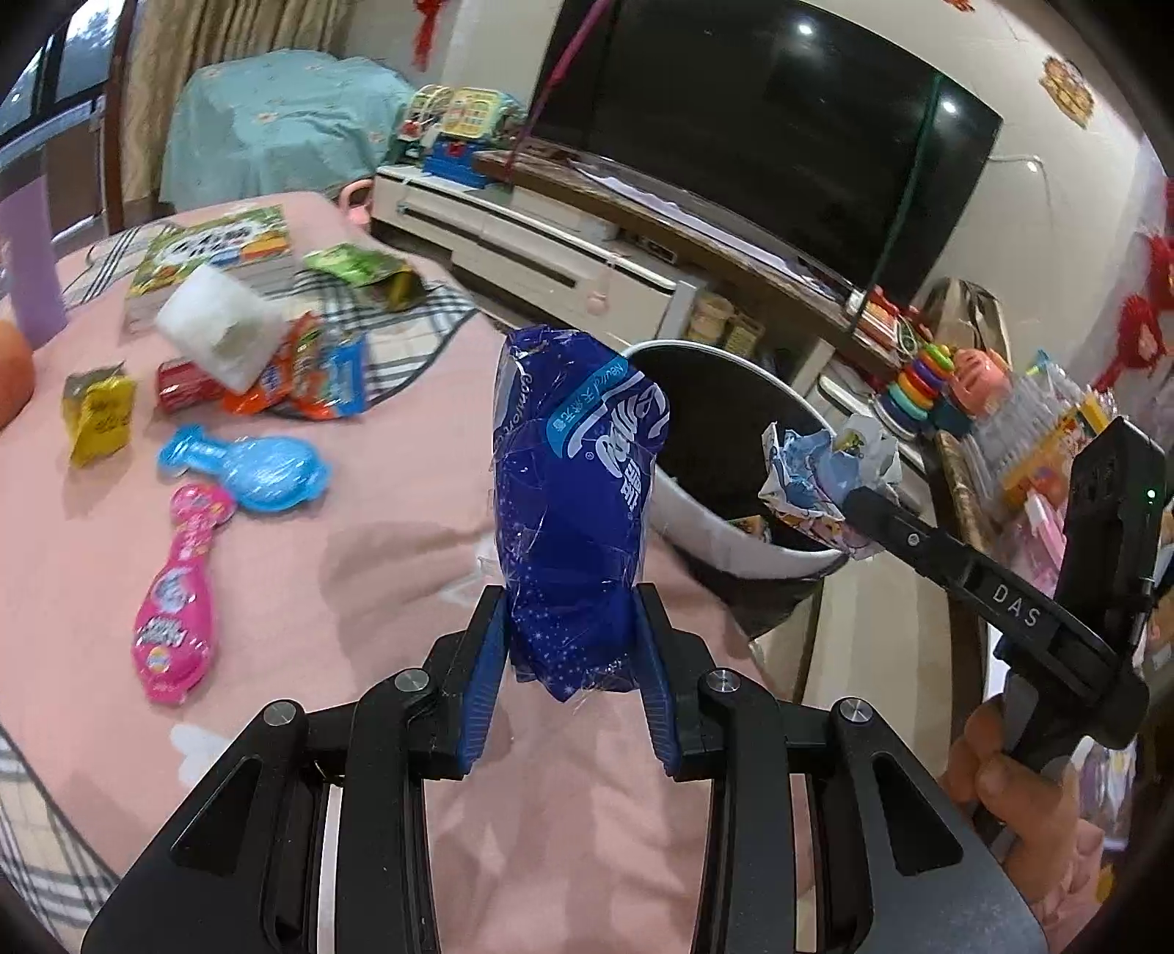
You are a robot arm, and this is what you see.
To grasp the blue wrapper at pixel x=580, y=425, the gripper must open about 4 centimeters.
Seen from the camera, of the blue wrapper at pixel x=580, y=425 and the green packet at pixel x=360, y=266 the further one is the green packet.
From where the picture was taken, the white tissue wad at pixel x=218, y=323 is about 18 centimeters away.
